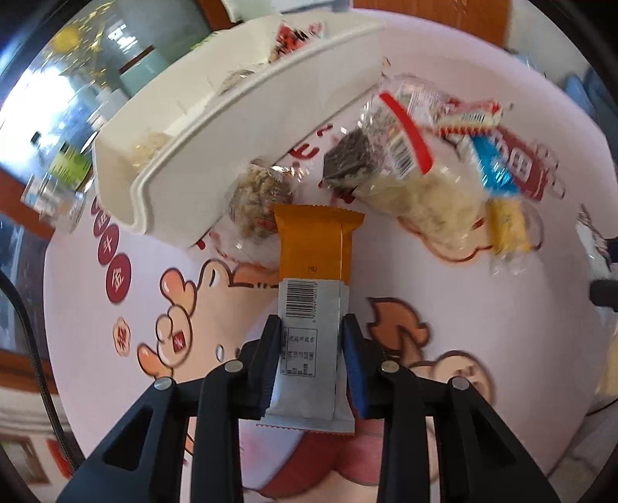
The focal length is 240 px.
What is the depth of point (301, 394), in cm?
10.5
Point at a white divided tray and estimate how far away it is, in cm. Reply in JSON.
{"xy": [174, 199], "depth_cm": 14.0}
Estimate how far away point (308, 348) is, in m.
0.111
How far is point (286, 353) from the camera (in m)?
0.112
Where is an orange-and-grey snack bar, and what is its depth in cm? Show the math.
Pixel: (314, 235)
Edges: (313, 279), (319, 205)
Size in the image = √((319 - 313)² + (279 - 205)²) = 74 px
Actual size ≈ 4.1 cm
Depth = focal length × actual size / size in the image = 240 × 4.1 / 74 = 13.3 cm
